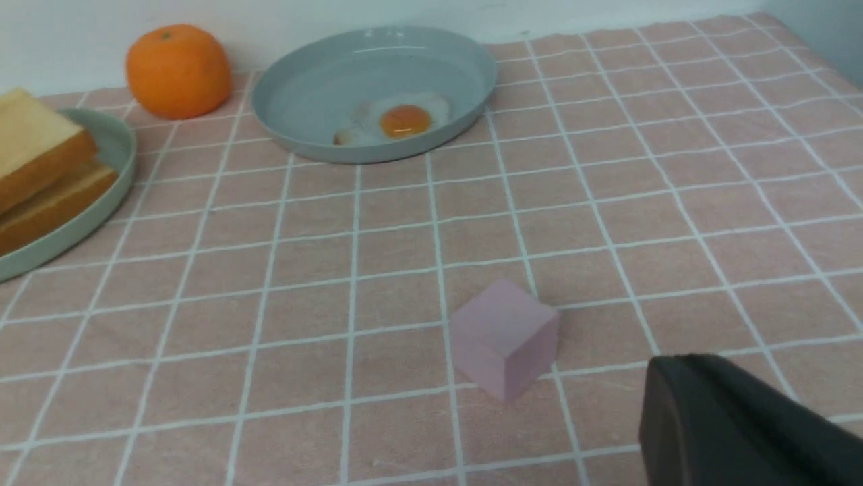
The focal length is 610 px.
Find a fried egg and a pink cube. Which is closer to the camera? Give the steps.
Fried egg: at (391, 119), depth ~ 44.1 cm
Pink cube: at (504, 325), depth ~ 25.7 cm
Depths: 25.7 < 44.1
Closer to the camera: pink cube
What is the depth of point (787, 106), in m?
0.428
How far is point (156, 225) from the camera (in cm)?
38.7
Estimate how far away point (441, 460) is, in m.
0.254
